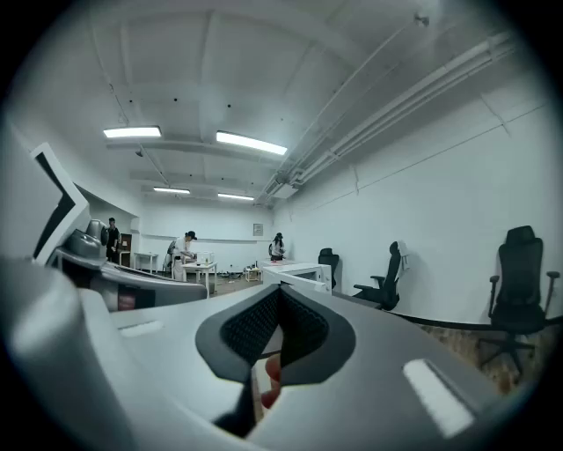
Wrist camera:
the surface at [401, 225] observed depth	5 feet
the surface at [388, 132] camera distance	5 feet
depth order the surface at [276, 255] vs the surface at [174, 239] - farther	the surface at [174, 239]
